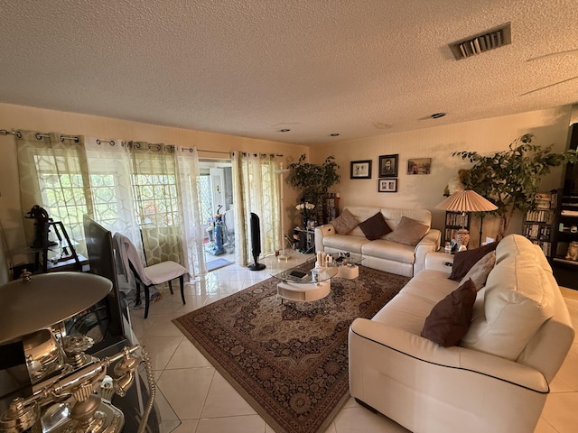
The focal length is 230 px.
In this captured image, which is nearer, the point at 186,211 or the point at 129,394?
the point at 129,394

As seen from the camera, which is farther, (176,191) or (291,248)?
(291,248)

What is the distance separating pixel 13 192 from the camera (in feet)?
7.51

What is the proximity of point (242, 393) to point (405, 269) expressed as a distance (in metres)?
2.76

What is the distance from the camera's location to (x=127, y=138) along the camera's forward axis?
9.70 feet

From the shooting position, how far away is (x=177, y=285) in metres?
3.47

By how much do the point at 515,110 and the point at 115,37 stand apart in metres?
4.14

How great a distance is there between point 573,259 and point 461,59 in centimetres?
302

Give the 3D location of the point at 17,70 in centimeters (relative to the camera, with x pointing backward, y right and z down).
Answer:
(-157, -185, -99)

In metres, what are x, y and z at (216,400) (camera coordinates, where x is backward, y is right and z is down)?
(-1.65, -0.52, 1.31)

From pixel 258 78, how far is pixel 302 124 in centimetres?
158

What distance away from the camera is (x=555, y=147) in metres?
2.91

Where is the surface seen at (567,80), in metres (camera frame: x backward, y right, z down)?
(-2.01, 2.42, -1.18)

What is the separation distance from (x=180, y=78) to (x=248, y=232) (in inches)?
112

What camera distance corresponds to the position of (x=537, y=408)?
39.4 inches

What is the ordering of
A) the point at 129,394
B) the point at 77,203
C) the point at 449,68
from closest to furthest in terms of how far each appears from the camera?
the point at 129,394 < the point at 449,68 < the point at 77,203

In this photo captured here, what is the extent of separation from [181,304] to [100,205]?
1557 millimetres

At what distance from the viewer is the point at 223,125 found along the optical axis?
327 cm

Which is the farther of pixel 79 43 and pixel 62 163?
pixel 62 163

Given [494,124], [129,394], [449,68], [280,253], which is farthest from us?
[280,253]

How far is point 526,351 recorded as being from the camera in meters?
1.10

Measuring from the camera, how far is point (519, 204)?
113 inches

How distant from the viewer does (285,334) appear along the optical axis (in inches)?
90.1
